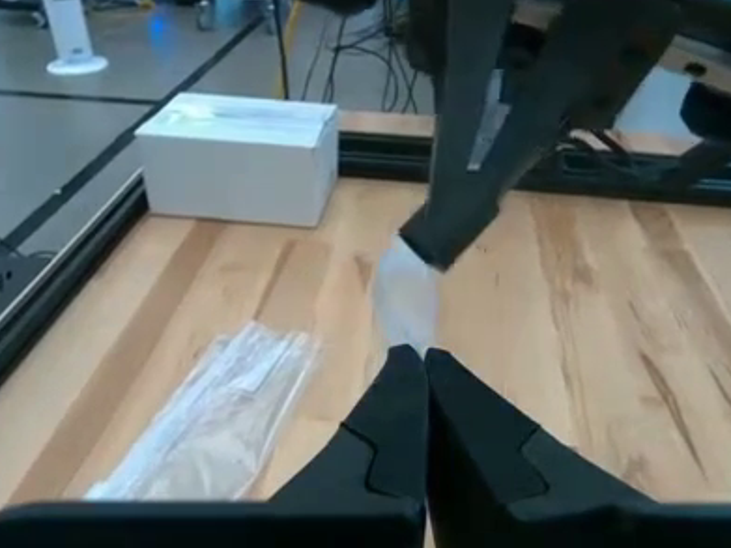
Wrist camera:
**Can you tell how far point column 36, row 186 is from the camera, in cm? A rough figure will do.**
216 centimeters.

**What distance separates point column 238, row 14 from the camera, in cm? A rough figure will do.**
378 centimeters.

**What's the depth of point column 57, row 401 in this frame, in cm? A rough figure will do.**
38 centimeters.

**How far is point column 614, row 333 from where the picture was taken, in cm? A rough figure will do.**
44 centimeters.

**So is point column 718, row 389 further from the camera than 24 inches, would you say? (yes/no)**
No.

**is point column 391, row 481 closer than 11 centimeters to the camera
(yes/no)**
Yes.

